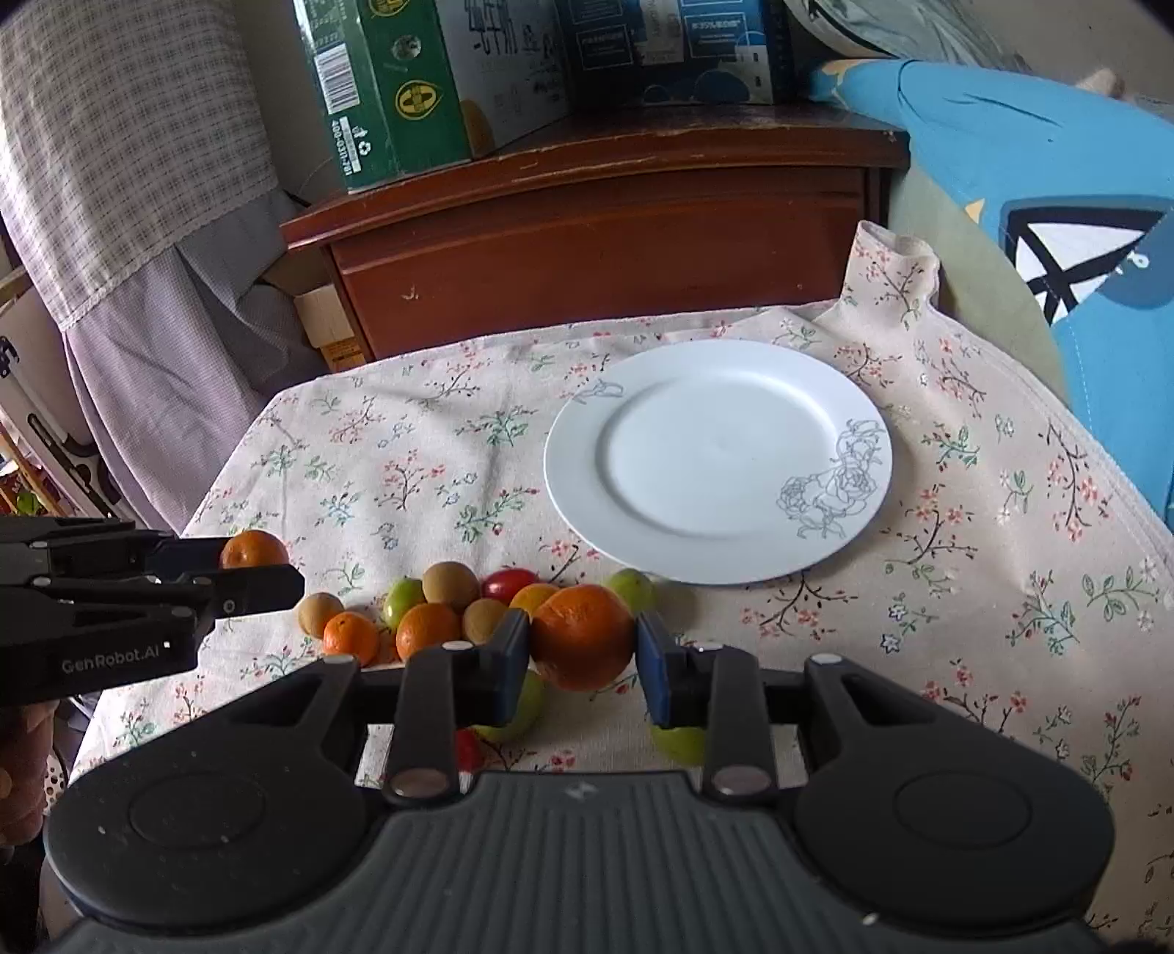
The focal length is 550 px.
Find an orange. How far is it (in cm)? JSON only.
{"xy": [580, 634], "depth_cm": 13.0}
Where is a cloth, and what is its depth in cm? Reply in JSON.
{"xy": [1009, 584], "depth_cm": 20.9}
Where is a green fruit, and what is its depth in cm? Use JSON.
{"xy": [405, 594], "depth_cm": 26.1}
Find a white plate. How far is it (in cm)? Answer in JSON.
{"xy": [711, 461], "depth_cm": 31.1}
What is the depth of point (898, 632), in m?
0.21
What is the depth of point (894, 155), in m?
0.28
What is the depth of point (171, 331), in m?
0.49
